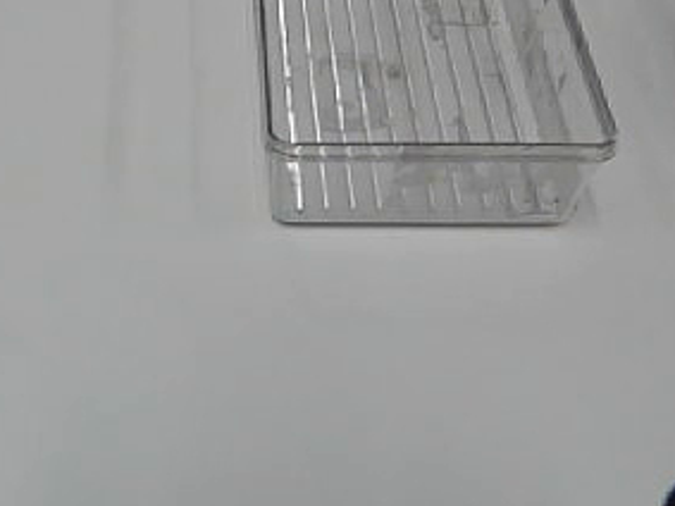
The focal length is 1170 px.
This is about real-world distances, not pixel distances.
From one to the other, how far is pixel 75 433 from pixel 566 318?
0.19 meters

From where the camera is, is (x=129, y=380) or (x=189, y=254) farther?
(x=189, y=254)

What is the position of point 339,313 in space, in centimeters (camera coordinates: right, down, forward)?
(0.1, 2.3, 45.3)

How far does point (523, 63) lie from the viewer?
560mm

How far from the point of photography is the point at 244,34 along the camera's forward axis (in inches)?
21.96

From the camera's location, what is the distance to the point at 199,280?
456 millimetres

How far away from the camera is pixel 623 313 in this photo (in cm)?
47.0

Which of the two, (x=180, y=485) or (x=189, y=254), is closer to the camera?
(x=180, y=485)

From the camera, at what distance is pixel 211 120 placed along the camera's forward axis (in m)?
0.52

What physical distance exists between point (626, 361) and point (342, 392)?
0.11 meters

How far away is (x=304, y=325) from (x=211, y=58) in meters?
0.16

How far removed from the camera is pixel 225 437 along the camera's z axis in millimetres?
410

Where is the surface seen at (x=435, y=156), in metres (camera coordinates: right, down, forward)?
(0.037, -0.037, 0.457)

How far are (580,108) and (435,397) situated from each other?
0.14 metres

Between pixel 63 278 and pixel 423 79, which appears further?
pixel 423 79

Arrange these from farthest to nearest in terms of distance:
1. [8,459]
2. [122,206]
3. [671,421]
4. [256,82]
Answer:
1. [256,82]
2. [122,206]
3. [671,421]
4. [8,459]

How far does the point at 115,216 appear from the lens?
473 millimetres

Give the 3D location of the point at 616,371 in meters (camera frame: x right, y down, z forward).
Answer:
(0.101, 0.044, 0.451)

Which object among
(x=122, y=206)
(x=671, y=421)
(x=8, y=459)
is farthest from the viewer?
(x=122, y=206)

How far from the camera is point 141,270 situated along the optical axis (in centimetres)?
45.5

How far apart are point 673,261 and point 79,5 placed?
292 millimetres

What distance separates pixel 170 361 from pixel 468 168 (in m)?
0.14

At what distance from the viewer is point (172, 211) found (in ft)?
1.57
